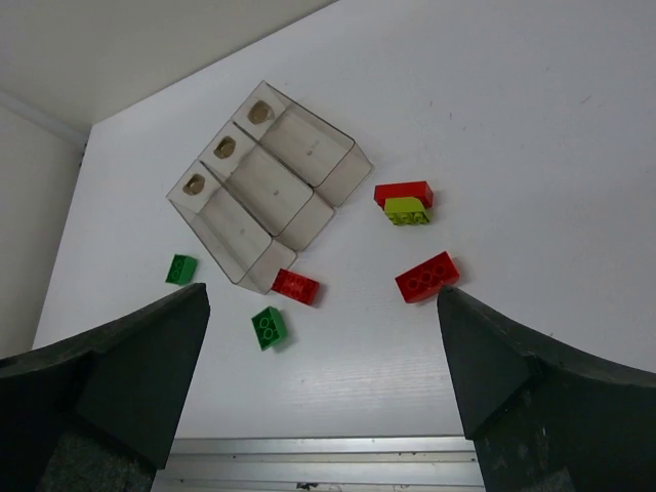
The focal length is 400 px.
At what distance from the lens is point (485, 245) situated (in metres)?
0.434

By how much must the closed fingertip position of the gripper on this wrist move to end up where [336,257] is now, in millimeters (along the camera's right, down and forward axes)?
(5, 0, 368)

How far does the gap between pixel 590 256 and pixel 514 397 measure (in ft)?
1.193

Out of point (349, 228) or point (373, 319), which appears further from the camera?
point (349, 228)

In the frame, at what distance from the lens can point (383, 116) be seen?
1.846 ft

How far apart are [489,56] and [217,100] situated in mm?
492

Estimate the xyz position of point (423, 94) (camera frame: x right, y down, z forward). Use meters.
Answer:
(0.118, -0.201, 0.544)

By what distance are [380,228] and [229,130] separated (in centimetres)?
29.6

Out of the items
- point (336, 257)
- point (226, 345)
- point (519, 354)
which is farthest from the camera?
point (226, 345)

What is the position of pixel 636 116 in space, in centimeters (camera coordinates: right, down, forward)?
(30.8, -13.0, 40.9)

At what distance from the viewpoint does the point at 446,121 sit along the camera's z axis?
512mm

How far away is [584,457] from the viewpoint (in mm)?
64

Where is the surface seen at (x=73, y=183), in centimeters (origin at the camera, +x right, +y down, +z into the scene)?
(-64.1, -14.4, 96.8)

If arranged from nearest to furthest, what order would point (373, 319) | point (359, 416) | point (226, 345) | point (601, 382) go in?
point (601, 382)
point (359, 416)
point (373, 319)
point (226, 345)

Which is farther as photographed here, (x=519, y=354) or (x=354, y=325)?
(x=354, y=325)

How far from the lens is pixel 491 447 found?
0.098 metres

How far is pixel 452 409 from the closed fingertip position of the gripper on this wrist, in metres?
0.309

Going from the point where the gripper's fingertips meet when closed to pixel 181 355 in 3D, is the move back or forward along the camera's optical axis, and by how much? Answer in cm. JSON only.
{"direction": "back", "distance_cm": 2.4}

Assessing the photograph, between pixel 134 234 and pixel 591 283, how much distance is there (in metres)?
0.714

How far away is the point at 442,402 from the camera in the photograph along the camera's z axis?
0.401 meters

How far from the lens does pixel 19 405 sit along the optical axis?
62 mm

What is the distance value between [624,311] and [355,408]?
0.279 meters

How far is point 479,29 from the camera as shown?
1.770 feet

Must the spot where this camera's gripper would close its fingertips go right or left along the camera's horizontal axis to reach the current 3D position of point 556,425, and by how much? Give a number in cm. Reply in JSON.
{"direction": "right", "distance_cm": 4.4}

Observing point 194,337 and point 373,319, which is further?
point 373,319

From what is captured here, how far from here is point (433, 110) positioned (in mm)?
527

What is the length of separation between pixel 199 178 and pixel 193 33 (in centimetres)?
32.4
